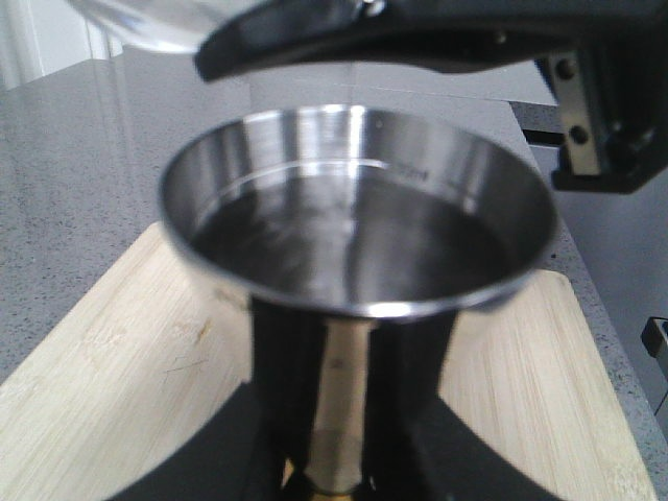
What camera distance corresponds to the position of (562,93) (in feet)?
0.384

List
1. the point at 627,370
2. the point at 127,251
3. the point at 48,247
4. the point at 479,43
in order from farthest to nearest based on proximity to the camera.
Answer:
the point at 48,247 → the point at 127,251 → the point at 627,370 → the point at 479,43

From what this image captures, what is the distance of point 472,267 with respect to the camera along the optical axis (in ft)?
0.265

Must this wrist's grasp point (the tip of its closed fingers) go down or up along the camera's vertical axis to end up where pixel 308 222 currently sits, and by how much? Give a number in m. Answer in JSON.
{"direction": "up", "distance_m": 0.034}

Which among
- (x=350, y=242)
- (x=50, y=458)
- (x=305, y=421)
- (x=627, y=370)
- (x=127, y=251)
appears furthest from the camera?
(x=127, y=251)

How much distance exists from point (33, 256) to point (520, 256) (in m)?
0.358

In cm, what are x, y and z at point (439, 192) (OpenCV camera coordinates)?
(1.6, -0.6, 8.1)

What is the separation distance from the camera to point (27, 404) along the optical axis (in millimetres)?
224

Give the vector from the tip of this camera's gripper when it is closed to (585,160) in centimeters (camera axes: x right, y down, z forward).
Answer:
(5.8, -4.9, 0.3)

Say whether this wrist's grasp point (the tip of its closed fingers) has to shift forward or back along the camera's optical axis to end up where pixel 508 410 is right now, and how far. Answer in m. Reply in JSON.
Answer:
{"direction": "forward", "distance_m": 0.121}

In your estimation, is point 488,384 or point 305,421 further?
point 488,384

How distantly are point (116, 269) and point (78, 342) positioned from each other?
6.3cm

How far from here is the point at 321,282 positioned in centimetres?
8.8

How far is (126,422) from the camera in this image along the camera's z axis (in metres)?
0.220

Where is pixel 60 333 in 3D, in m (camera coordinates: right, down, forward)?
(-0.138, 0.052, 0.262)

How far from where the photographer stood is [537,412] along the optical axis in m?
0.237

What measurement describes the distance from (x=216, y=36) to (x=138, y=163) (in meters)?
0.439

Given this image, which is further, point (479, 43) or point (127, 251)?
point (127, 251)

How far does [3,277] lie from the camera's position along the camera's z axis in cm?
32.6

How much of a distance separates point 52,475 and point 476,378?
186mm

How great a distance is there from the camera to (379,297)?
89 mm

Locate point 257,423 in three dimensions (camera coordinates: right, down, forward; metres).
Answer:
(-0.012, 0.029, 0.078)

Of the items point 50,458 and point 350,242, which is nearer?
point 350,242

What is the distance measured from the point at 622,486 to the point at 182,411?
184 millimetres

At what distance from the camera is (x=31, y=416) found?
0.219 meters

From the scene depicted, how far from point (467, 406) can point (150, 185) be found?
0.326m

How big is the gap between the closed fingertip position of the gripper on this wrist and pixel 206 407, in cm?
13.4
